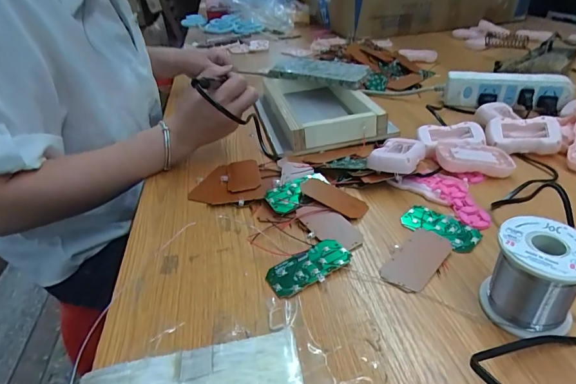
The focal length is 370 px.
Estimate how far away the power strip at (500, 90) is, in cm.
61.0
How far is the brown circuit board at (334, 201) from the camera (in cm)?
40.3
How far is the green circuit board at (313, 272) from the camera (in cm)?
32.3
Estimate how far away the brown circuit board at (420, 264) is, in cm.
32.8
